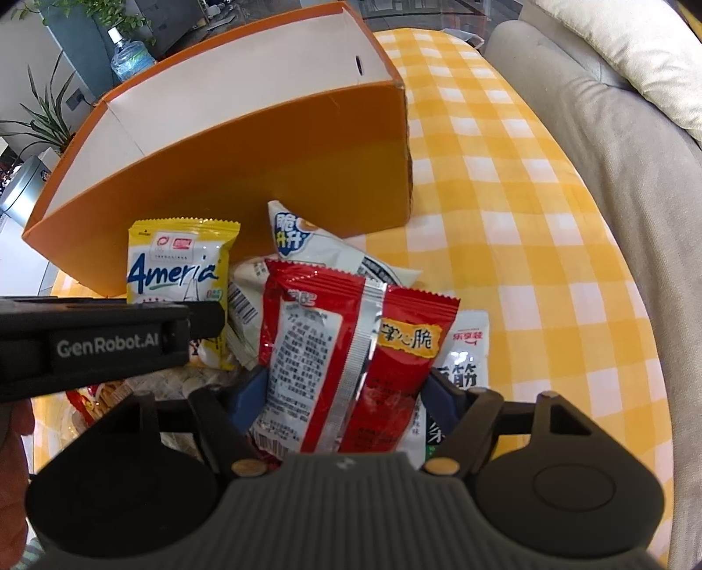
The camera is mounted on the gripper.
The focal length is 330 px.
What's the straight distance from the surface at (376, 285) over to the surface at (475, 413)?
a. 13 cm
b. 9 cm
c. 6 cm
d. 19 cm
c
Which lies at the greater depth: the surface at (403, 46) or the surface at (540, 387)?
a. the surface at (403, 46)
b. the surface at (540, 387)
a
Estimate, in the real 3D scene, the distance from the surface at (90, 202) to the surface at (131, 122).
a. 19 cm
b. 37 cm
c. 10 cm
a
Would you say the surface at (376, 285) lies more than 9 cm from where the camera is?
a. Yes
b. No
a
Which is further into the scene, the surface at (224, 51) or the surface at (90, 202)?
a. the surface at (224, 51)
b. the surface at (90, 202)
a
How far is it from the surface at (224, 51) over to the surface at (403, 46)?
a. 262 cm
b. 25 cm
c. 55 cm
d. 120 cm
b
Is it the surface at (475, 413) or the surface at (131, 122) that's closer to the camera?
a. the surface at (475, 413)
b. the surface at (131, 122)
a
